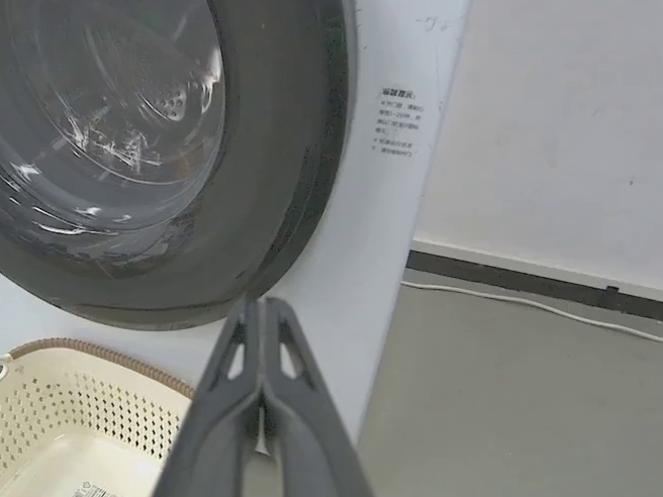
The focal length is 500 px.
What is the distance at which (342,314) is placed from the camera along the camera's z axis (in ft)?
1.527

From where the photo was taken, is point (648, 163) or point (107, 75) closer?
point (107, 75)

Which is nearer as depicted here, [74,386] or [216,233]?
[216,233]

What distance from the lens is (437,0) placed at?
0.327 metres

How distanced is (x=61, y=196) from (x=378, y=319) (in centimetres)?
35.2

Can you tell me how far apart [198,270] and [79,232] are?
5.91 inches

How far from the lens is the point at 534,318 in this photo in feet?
3.182

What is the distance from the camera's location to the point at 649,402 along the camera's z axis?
825 millimetres

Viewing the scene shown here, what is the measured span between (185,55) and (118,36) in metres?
0.065

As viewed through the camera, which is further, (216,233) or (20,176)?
(20,176)

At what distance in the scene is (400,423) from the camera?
730mm

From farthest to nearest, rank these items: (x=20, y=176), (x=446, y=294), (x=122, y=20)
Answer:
(x=446, y=294) → (x=20, y=176) → (x=122, y=20)

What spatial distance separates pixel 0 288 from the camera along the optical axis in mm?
569

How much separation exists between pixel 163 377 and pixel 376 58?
0.413m

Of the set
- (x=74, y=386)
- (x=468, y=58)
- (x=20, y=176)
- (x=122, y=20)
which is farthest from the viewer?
(x=468, y=58)

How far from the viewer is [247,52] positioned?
34.0cm

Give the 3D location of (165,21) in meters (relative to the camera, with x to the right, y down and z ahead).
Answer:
(-0.133, -0.182, 0.391)

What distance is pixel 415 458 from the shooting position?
26.88 inches

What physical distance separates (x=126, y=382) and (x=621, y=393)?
2.465 ft

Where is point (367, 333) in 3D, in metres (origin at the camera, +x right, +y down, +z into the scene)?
(0.032, 0.080, 0.470)

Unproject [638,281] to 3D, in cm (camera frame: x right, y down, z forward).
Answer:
(54.2, 6.1, 96.7)

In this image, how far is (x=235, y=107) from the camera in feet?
1.182

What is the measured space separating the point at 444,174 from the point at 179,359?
604mm
